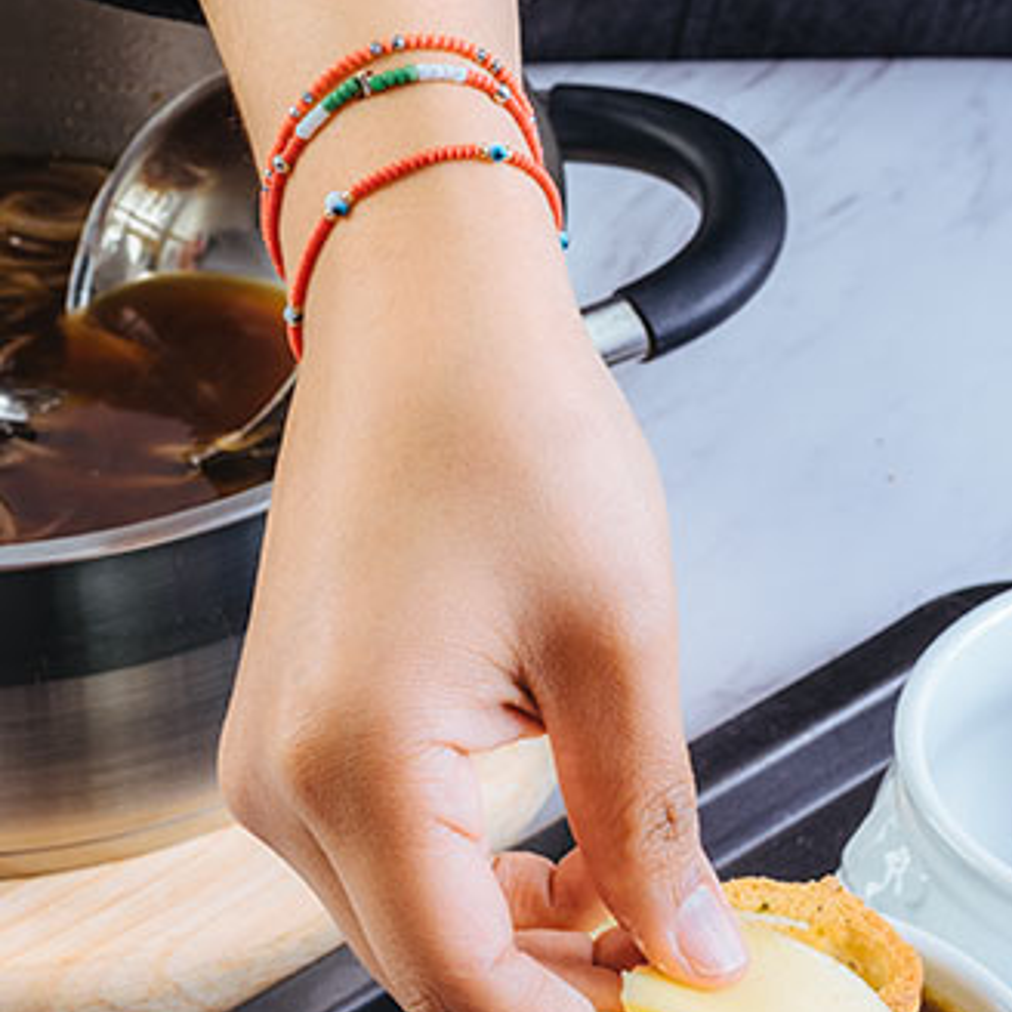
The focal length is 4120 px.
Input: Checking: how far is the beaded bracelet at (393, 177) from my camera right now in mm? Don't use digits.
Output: Seven hundred forty-two millimetres
